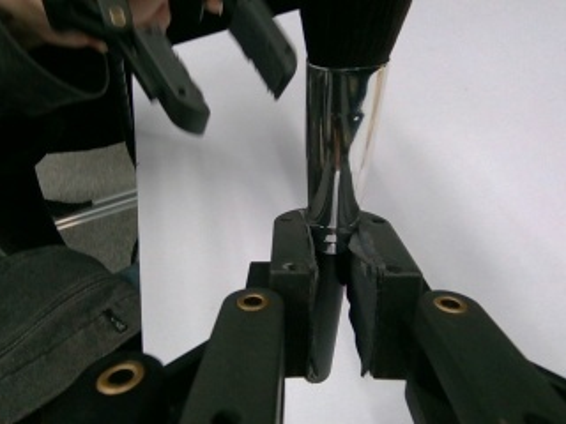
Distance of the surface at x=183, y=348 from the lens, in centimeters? The range from the camera to the surface at x=183, y=348 is 22.4cm.
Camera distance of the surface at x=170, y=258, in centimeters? The range from the camera to the surface at x=170, y=258 is 27.0cm.
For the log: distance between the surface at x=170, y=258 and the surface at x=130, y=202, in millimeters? A string stretched from the surface at x=170, y=258 to the surface at x=130, y=202 would measure 1169mm.
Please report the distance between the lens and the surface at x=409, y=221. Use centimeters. In this image, the depth of the surface at x=409, y=221 is roughly 24.9cm.
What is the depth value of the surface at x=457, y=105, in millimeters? In this image, the depth of the surface at x=457, y=105 is roughly 312mm.
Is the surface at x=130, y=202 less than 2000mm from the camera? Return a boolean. true
